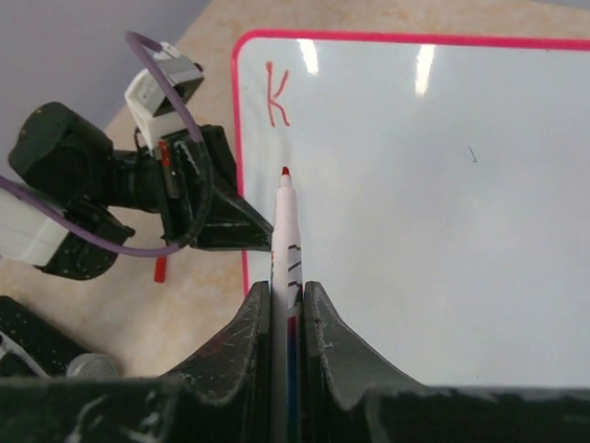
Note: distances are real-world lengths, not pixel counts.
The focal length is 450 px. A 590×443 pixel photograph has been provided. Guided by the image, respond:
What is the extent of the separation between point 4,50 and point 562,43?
682mm

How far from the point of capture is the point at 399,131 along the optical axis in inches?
12.21

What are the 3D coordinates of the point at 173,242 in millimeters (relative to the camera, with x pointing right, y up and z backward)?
(-105, -19, -393)

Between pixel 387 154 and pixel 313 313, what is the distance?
0.230 meters

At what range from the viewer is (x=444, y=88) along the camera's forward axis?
28.8 cm

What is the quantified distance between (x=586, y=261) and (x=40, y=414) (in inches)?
12.93

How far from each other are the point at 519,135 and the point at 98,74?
0.684 meters

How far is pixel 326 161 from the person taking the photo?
0.342 m

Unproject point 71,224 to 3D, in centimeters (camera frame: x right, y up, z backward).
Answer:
(-19.1, -0.2, -38.9)

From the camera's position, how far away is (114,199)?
42.5cm

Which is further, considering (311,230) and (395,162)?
(311,230)

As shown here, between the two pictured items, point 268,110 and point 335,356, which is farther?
point 268,110

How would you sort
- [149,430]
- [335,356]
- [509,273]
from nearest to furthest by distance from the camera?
1. [149,430]
2. [335,356]
3. [509,273]

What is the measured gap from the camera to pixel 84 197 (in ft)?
1.348

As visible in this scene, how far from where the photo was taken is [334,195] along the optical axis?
34.9cm

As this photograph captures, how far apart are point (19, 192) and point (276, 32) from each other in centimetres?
23.9

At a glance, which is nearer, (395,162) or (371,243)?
(395,162)

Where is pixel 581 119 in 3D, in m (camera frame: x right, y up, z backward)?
(0.169, 0.060, -0.262)

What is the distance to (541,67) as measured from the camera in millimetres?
261

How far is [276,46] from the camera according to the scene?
12.58 inches

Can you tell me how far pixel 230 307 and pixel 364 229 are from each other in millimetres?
224

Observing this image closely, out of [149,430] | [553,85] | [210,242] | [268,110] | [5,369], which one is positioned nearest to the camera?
[149,430]

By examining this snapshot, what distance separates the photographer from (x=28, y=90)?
67.1 centimetres
